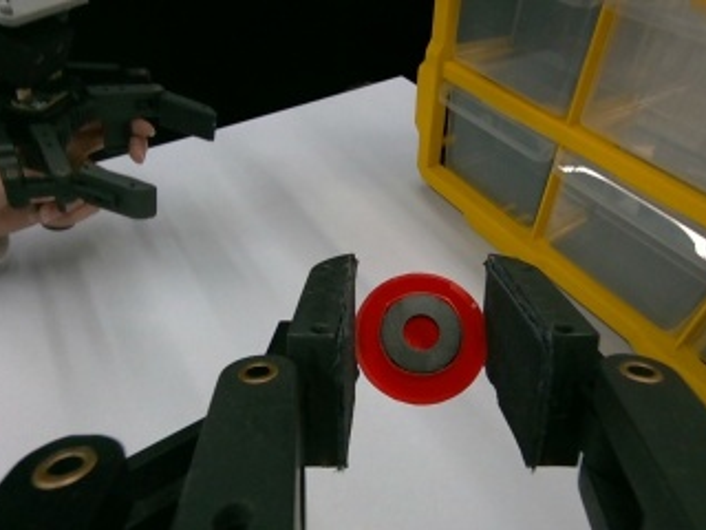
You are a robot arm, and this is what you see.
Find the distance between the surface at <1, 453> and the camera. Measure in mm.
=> Maybe 282 millimetres.
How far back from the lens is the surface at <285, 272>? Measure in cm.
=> That's 37.7 centimetres.
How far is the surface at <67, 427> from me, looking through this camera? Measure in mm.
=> Estimated at 291 millimetres.
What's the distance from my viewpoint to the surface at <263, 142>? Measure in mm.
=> I'd say 517 millimetres.
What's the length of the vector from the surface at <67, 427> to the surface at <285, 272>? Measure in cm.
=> I'd say 17.0 centimetres.
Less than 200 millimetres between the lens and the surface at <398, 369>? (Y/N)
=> Y
